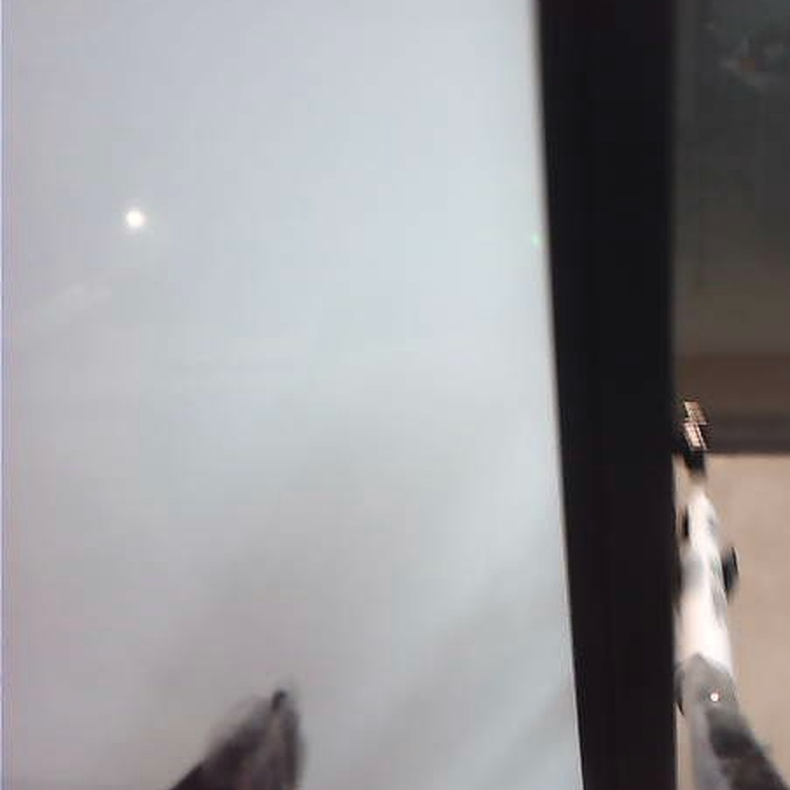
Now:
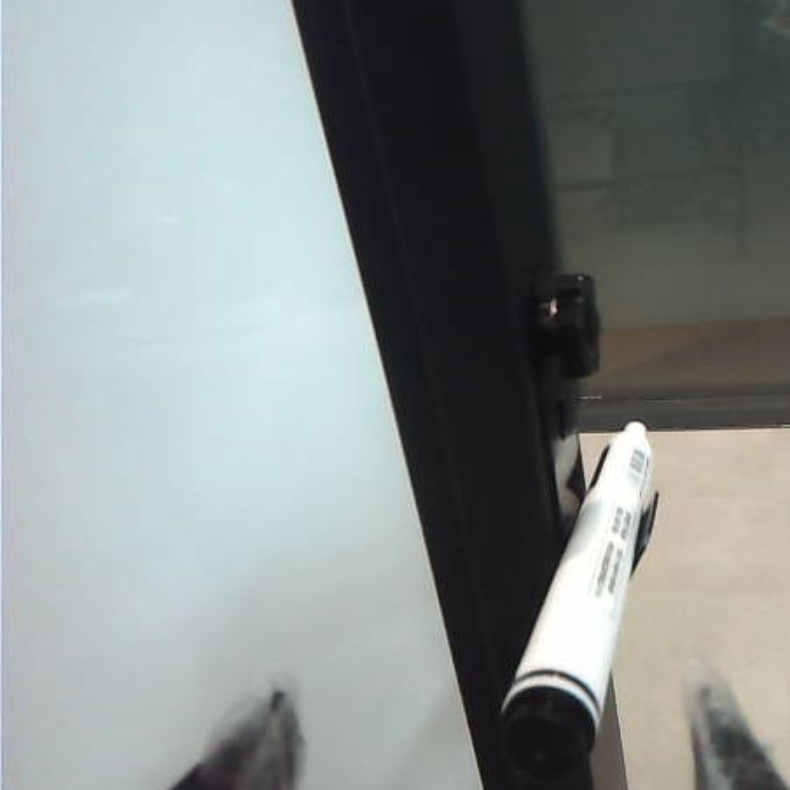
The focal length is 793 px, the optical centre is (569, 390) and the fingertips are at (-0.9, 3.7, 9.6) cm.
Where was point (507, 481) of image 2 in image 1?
[643, 539]
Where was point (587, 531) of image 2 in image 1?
[699, 578]
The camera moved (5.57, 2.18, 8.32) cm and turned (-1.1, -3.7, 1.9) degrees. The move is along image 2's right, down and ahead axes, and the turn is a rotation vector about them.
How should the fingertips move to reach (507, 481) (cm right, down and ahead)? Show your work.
Match in image 1: (643, 539)
Lens distortion: small
With the camera's turn undone = (643, 539) rotated by (1.1, 3.7, -1.9) degrees = (699, 521)
Disparity in x = 699 - 507 = 192 px
Pixels from centre = 699 - 569 = 130 px
Depth = (focal length * move right - pixels from centre * move ahead) / disparity = (793 * 5.57 - 130 * 8.32) / 192 = (4417.01 - 1081.6) / 192 = 3335.41 / 192 = 17.4 cm
Right of the camera = (x - centre x) * depth / focal length = (507 - 569) * 17.4 / 793 = -1.4 cm
Down from the camera = (y - centre y) * depth / focal length = (481 - 390) * 17.4 / 793 = 2.0 cm
Offset = (right, down, depth) - fingertips = (-1.4, 2.0, 17.4) - (-0.9, 3.7, 9.6) = (-0.5, -1.7, 7.8) cm
Between the fingers? no
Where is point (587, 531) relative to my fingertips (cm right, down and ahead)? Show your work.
Match in image 1: (699, 578)
Lens distortion: small
With the camera's turn undone = (699, 578) rotated by (1.1, 3.7, -1.9) degrees = (758, 559)
Disparity in x = 758 - 587 = 171 px
Pixels from centre = 758 - 569 = 189 px
Depth = (focal length * move right - pixels from centre * move ahead) / disparity = (793 * 5.57 - 189 * 8.32) / 171 = (4417.01 - 1572.48) / 171 = 2844.53 / 171 = 16.6 cm
Right of the camera = (x - centre x) * depth / focal length = (587 - 569) * 16.6 / 793 = 0.4 cm
Down from the camera = (y - centre y) * depth / focal length = (531 - 390) * 16.6 / 793 = 3.0 cm
Offset = (right, down, depth) - fingertips = (0.4, 3.0, 16.6) - (-0.9, 3.7, 9.6) = (1.3, -0.7, 7.0) cm
Between the fingers? no
